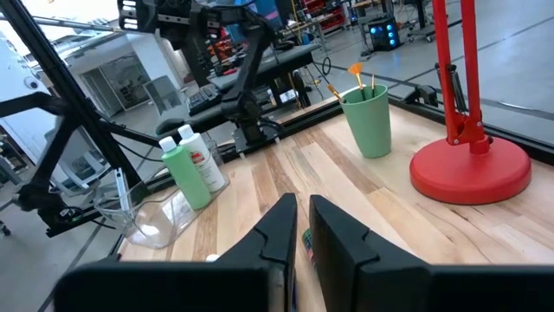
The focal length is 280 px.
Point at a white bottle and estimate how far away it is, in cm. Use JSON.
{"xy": [193, 143], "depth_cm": 59.8}
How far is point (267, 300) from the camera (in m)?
0.037
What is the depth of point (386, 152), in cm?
54.3
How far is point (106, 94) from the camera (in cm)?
465.7
